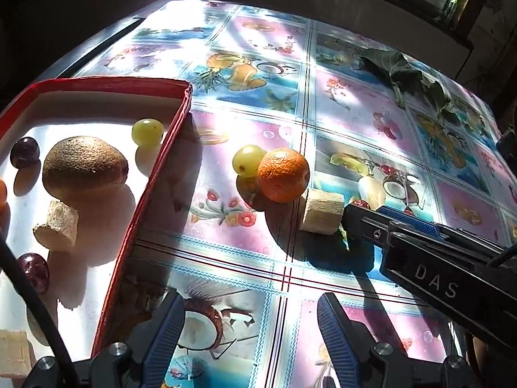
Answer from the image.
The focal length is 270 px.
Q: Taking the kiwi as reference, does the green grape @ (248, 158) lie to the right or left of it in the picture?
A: right
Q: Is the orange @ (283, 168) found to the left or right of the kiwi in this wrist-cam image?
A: right
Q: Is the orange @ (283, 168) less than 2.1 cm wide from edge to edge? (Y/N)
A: N
